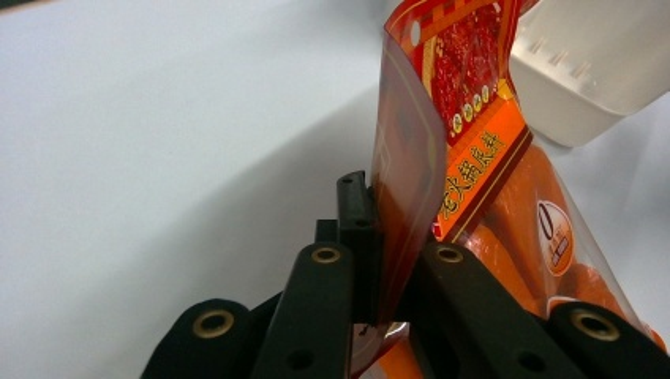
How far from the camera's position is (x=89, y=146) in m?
0.214

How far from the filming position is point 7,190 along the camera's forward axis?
19.0 cm

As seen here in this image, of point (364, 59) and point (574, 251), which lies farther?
point (364, 59)

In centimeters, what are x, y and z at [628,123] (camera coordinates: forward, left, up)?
(33.6, -28.9, 6.5)

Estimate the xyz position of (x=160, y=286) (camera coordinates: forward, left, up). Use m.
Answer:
(0.178, 0.091, -0.050)

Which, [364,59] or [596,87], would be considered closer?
[364,59]

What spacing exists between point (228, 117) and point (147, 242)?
0.341ft

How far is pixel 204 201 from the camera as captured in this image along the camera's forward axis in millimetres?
209

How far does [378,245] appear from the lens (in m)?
0.084

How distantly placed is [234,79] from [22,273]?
18.0 centimetres

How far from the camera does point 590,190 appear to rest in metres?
0.276

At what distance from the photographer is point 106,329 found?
16.4 centimetres

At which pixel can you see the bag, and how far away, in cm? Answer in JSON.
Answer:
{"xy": [411, 182], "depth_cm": 7.5}

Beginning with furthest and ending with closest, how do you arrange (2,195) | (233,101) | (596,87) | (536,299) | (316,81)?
(596,87)
(316,81)
(233,101)
(2,195)
(536,299)

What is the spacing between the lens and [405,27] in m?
0.105

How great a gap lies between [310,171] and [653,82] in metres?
0.270

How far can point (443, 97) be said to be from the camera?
0.428ft

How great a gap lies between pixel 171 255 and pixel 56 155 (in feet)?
0.328
